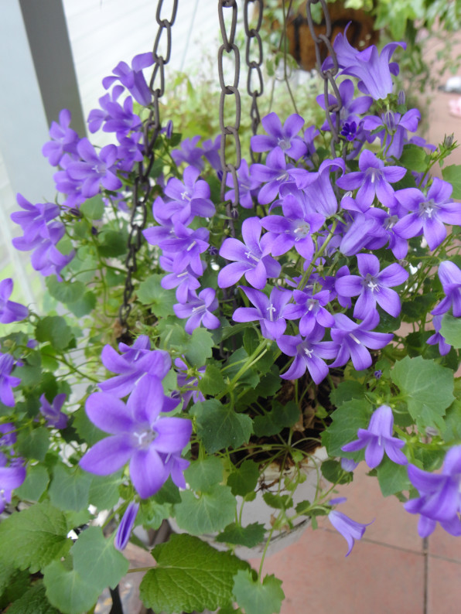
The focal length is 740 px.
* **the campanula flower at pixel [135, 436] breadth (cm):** 3.8
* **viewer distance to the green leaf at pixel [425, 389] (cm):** 32.1
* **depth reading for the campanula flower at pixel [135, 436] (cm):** 24.9
